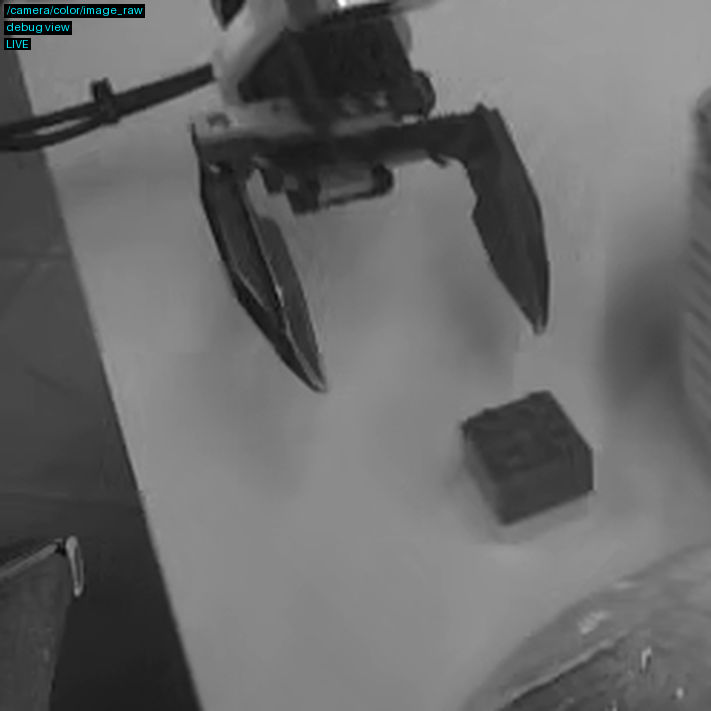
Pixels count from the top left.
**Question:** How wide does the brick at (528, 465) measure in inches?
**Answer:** About 1.3 inches

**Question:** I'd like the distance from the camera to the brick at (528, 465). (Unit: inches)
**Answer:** About 12.8 inches

